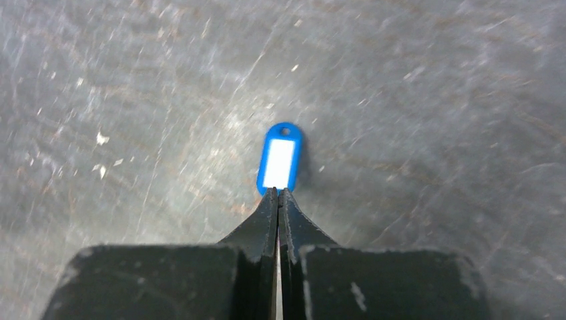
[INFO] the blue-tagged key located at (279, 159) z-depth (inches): 6.7
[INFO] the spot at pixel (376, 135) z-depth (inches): 6.5
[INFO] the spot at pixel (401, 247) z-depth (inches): 6.6
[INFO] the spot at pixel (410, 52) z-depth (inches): 6.2
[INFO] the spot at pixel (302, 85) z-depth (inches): 6.8
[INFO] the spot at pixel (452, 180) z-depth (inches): 6.2
